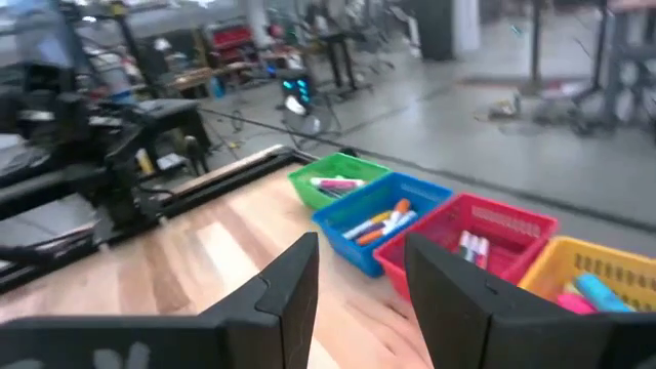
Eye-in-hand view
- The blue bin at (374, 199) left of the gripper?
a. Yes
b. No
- b.
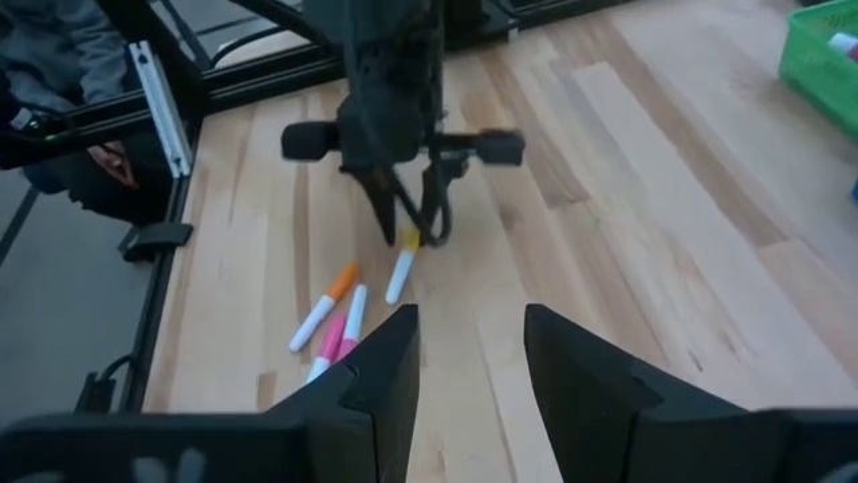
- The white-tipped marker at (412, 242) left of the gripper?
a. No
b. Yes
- b.
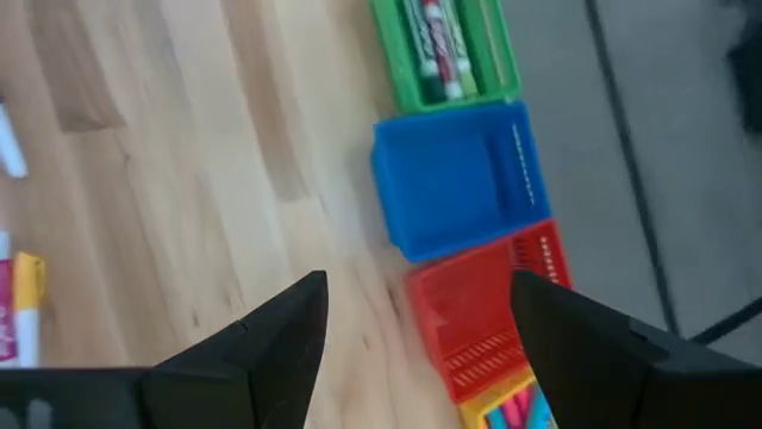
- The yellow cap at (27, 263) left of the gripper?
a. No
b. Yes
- b.
